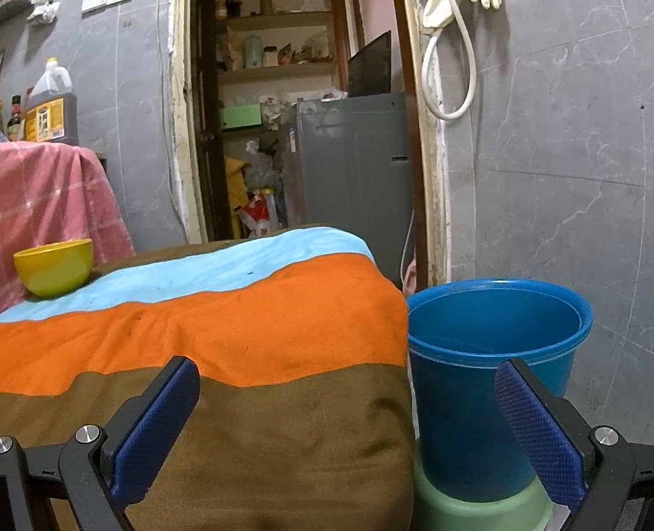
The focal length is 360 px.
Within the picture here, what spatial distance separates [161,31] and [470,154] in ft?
3.23

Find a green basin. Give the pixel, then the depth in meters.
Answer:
(467, 523), 0.386 meters

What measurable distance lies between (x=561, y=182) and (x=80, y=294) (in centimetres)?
91.4

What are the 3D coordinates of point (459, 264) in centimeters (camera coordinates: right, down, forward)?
(42.4, -0.2, 108.1)

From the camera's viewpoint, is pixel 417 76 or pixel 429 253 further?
pixel 429 253

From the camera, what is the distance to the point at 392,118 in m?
1.31

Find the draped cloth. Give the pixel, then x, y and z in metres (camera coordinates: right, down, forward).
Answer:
(208, 333), at (-0.092, 0.053, 0.262)

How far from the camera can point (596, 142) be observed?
0.52 metres

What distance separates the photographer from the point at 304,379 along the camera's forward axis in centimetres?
23.1

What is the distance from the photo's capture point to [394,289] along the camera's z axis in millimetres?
304

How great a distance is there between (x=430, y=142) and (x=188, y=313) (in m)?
0.92

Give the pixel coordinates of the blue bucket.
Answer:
[490,379]

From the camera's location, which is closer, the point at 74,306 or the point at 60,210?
the point at 74,306

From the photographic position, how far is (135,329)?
260 millimetres

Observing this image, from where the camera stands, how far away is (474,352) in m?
0.56

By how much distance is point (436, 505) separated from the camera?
41.7 centimetres

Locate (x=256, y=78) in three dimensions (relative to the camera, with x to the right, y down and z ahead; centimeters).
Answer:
(-46.1, -118.5, 200.2)

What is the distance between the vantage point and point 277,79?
6.677 feet

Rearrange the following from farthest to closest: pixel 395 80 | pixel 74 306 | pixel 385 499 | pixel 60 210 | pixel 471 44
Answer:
pixel 395 80 → pixel 471 44 → pixel 60 210 → pixel 74 306 → pixel 385 499

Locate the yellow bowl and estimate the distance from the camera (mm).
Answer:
(53,267), 379 mm

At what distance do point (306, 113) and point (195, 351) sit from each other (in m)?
1.17
